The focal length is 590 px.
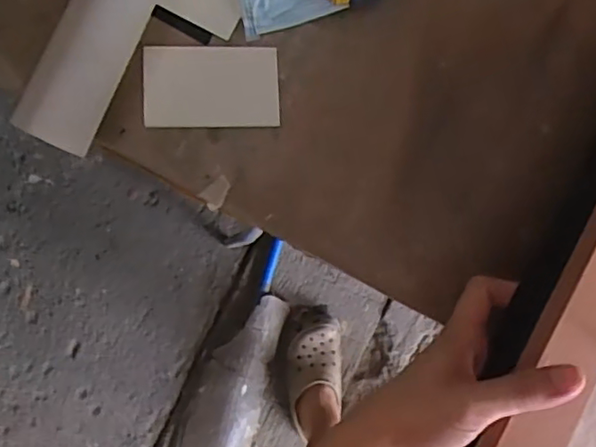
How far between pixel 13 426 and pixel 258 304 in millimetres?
507

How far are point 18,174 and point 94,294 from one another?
0.885ft

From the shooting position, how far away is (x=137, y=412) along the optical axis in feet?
3.752

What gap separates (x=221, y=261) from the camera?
1161 millimetres

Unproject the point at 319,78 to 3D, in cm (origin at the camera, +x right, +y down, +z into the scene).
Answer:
(1.5, -10.1, 41.4)

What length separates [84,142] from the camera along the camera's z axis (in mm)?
372

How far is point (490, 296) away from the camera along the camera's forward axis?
0.373 m

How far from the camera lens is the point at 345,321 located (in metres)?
1.189

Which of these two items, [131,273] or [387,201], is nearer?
[387,201]

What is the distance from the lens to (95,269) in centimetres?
115.0

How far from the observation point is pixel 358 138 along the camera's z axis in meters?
0.422

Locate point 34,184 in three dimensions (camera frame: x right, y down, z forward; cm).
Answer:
(-50.4, -7.4, 113.5)

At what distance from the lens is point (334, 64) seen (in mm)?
415

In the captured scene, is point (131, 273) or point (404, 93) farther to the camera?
point (131, 273)

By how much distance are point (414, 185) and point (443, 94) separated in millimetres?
67

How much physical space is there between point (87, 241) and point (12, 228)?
0.136 meters

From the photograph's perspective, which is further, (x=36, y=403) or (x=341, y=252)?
(x=36, y=403)

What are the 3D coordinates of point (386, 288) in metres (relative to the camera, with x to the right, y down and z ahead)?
(0.064, 0.046, 0.428)

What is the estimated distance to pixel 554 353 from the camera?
32.9 centimetres

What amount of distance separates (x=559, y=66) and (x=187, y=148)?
267mm

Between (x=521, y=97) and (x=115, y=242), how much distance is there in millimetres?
906
